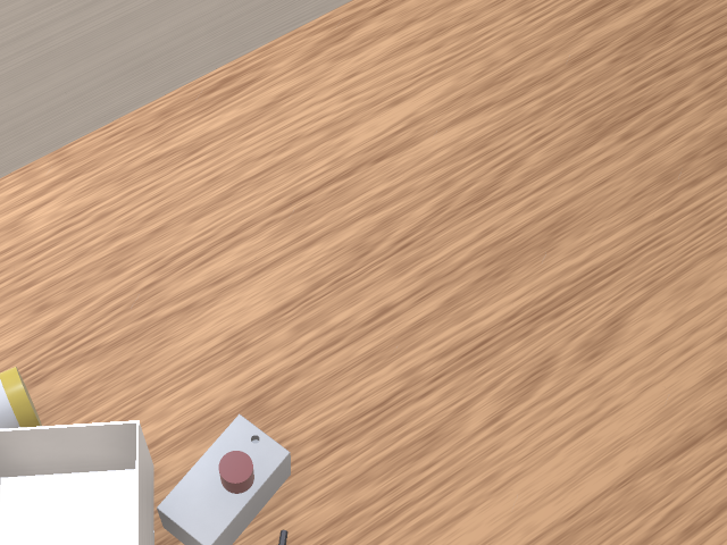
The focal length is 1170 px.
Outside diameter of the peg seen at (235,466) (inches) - 1.1 inches
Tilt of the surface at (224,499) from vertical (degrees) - 90 deg
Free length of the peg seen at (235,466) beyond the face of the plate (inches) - 1.0 inches
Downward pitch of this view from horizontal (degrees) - 61 deg
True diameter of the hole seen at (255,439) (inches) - 0.3 inches
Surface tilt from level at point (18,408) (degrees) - 31 deg
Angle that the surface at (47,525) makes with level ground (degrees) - 0 deg
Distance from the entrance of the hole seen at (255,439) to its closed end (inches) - 0.4 inches
